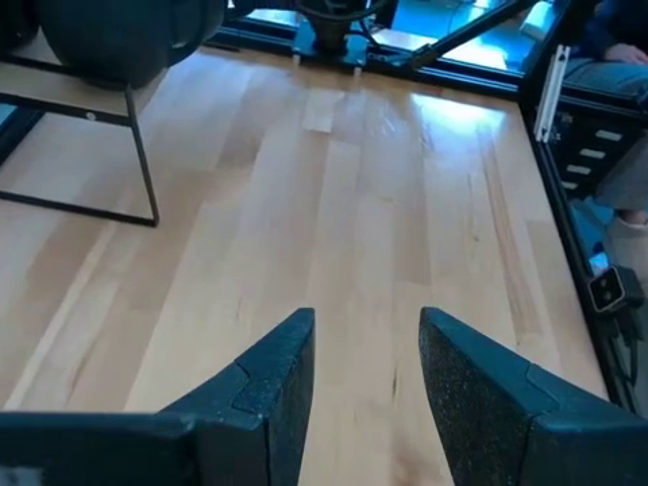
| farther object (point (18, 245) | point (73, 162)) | Point (73, 162) |
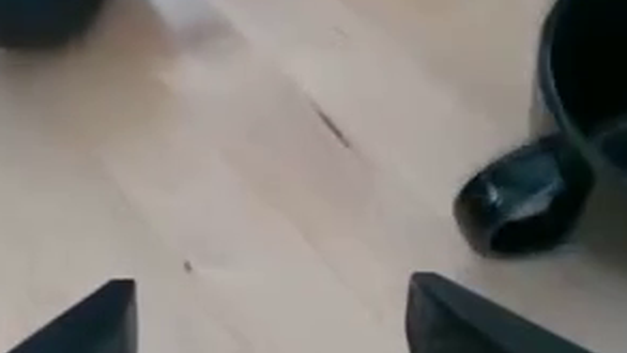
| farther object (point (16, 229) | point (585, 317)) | Point (16, 229) |
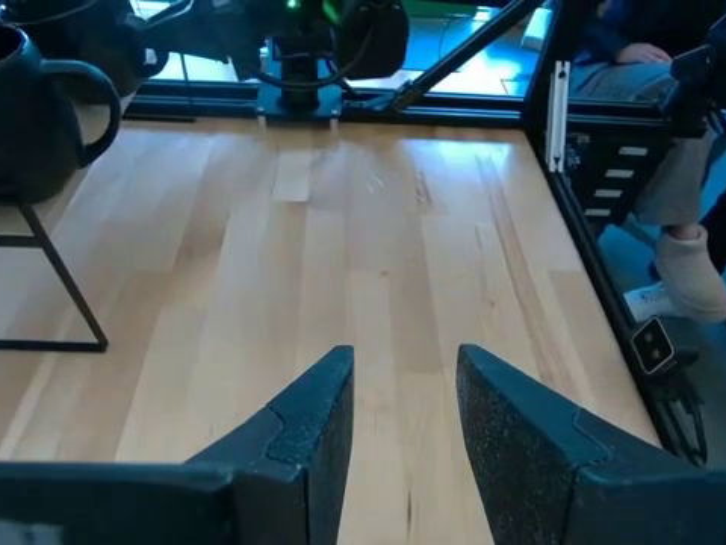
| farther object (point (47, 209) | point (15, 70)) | Point (47, 209) |
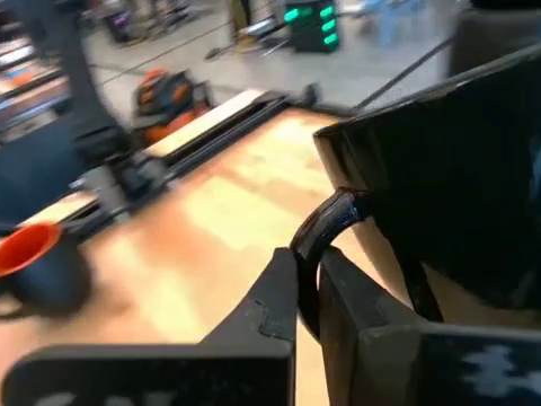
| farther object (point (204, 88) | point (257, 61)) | Point (257, 61) |
